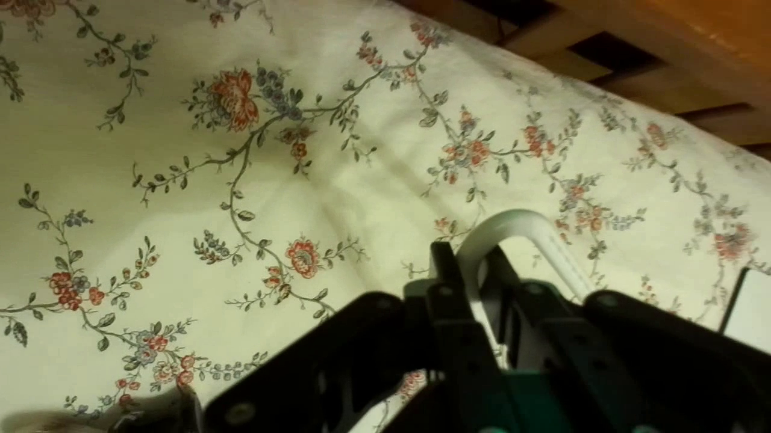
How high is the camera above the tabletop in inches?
11.8 inches.

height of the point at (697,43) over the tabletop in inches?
4.0 inches.

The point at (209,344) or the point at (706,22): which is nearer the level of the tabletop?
The point at (209,344).

